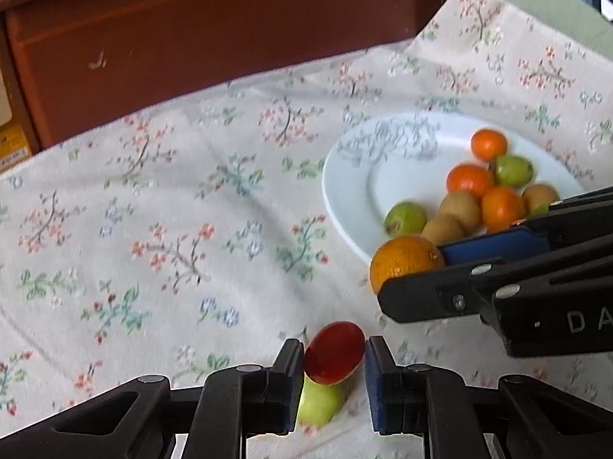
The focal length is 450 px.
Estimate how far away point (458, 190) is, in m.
0.281
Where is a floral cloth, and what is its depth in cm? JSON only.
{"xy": [172, 242], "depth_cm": 26.8}
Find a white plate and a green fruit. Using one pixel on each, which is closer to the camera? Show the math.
White plate: at (389, 161), depth ≈ 33.0 cm
Green fruit: at (408, 218), depth ≈ 26.1 cm
Compare the depths: 26.1 < 33.0
Closer to the camera: green fruit
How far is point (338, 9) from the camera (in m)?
0.386
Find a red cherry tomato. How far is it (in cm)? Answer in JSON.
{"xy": [332, 356], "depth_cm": 15.2}
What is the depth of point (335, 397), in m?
0.193
